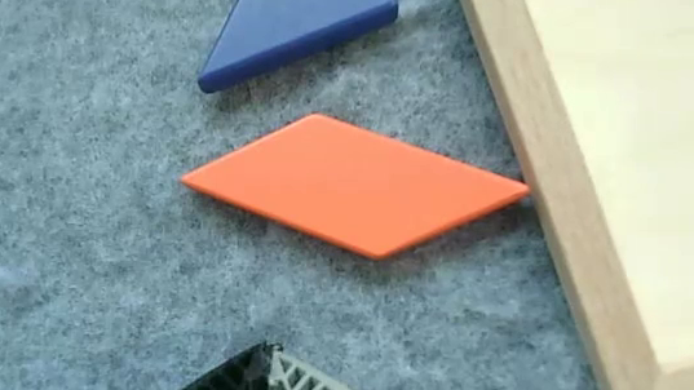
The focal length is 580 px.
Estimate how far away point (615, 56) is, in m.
0.123
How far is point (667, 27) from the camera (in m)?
0.121
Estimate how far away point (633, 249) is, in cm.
12.0
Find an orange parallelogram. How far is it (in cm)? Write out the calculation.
Position in the image: (353, 186)
Endpoints: (334, 243), (373, 132)
Size in the image = √((373 − 334)² + (243 − 132)²) = 118 px
Physical size ≈ 2.5 cm
Depth = focal length × physical size / size in the image = 580 × 2.5 / 118 = 12.3 cm
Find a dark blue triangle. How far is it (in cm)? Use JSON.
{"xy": [292, 12], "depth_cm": 12.8}
